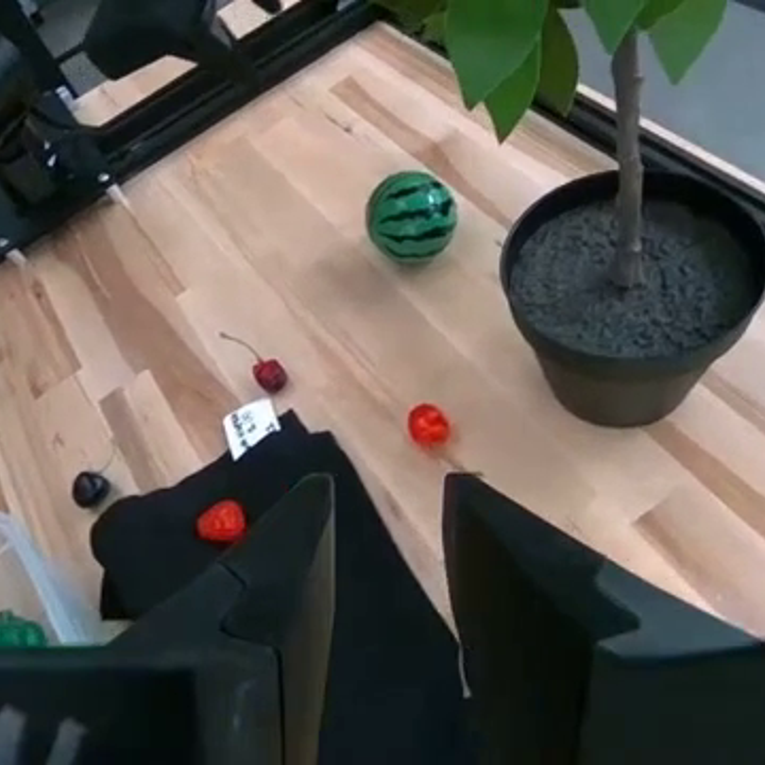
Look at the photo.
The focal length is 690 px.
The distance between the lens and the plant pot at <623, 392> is 0.34 metres.
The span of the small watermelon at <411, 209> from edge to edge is 0.06 metres.
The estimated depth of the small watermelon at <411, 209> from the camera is 0.45 metres.
